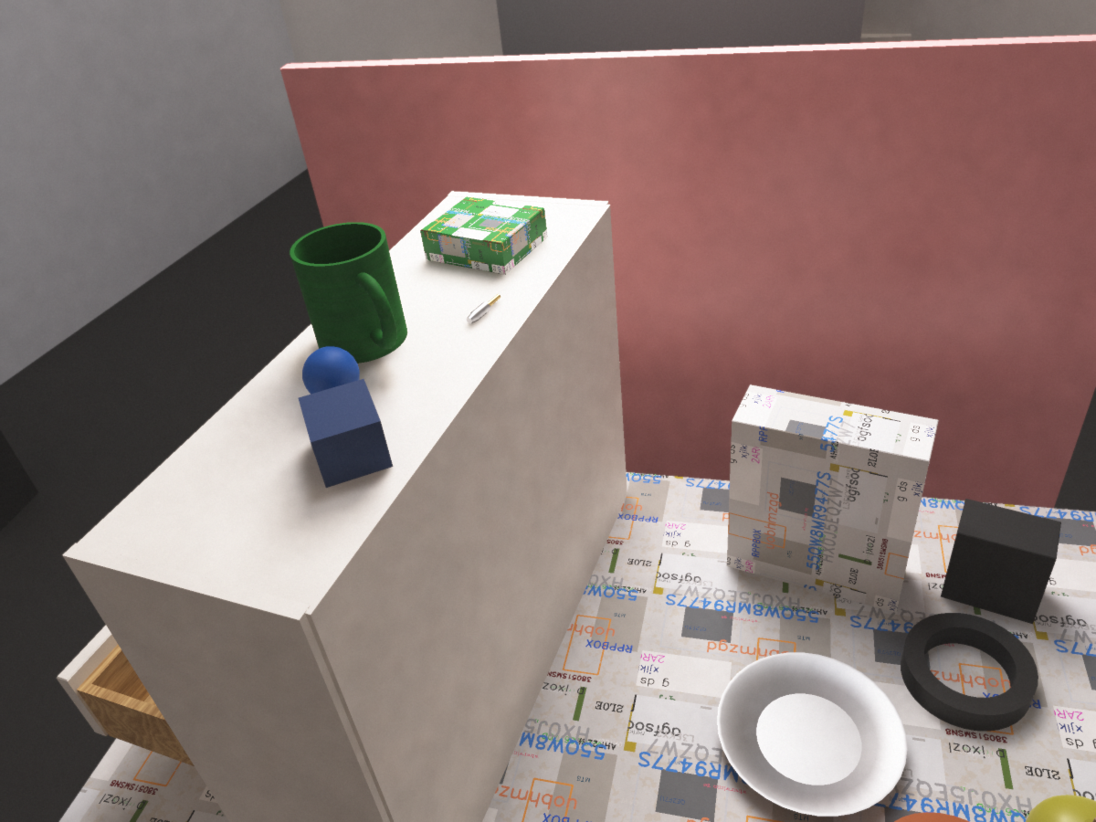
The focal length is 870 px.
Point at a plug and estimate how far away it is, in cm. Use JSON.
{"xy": [481, 310], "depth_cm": 66.9}
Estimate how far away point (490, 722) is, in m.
0.720
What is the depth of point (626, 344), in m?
1.175
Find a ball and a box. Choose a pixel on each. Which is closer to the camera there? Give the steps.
Ball: pixel (329, 369), depth ≈ 57.6 cm
Box: pixel (484, 234), depth ≈ 72.4 cm
Depths: 57.6 < 72.4
Closer to the camera: ball
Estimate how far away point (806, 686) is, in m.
0.799
